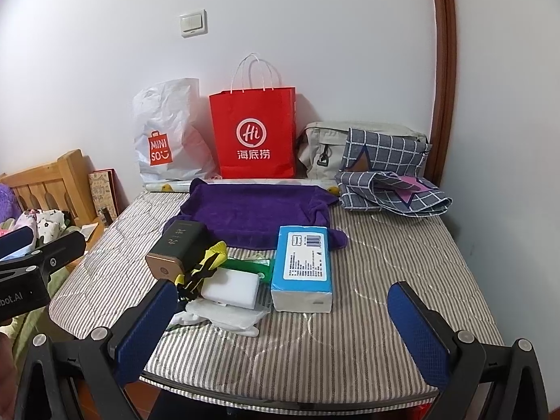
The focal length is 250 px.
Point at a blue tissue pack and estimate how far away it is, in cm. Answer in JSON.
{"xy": [301, 282], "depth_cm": 34.8}
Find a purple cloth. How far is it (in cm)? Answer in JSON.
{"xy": [245, 215], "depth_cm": 59.8}
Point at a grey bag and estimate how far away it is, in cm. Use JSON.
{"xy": [321, 141], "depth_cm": 67.2}
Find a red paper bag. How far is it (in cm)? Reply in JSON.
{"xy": [254, 123], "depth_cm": 65.0}
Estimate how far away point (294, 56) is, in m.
0.65
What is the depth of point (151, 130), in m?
0.64
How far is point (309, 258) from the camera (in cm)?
38.9
